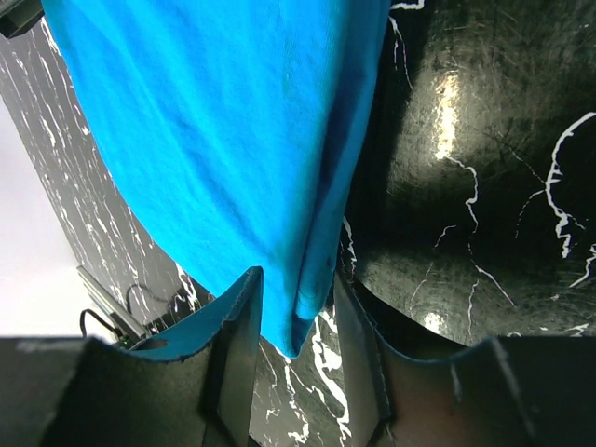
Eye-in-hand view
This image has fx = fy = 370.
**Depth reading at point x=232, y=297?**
Roughly 108 mm

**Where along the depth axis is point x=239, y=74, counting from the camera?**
Roughly 136 mm

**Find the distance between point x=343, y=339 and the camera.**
Roughly 122 mm

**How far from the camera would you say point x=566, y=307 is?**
Roughly 105 mm

